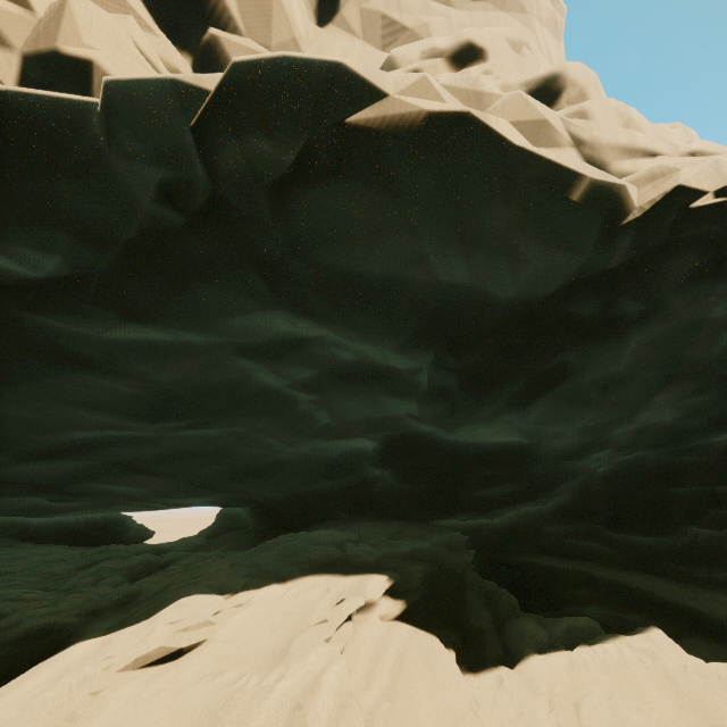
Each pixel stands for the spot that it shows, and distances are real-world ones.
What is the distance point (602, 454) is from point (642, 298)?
605 cm

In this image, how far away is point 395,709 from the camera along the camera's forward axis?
4.31 meters

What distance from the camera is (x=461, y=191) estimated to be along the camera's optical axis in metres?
4.59

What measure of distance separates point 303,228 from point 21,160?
2806mm

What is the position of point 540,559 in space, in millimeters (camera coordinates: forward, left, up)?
(12359, -6006, -6662)

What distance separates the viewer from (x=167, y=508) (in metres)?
10.9

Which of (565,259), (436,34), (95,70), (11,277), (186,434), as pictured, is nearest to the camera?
(11,277)

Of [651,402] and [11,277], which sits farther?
[651,402]

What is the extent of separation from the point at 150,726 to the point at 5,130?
5.80 m

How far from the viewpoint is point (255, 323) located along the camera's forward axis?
17.3ft

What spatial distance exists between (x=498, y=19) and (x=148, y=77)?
880 inches

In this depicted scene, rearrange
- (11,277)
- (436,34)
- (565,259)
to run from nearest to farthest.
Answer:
(11,277), (565,259), (436,34)

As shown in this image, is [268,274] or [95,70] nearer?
[268,274]

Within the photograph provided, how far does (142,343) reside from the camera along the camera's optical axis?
520 cm

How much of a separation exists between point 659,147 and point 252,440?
9552 mm

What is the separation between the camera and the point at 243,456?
29.7ft

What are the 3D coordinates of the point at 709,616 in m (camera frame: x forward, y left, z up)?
(9.45, -9.00, -6.57)

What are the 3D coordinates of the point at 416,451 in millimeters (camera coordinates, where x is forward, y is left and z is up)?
(9391, -1365, -2274)

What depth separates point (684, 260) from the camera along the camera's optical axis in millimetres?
5441

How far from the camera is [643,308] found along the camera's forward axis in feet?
19.5

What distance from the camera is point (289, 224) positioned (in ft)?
13.9

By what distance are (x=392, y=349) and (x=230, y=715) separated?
498 centimetres

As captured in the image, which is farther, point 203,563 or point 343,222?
point 203,563
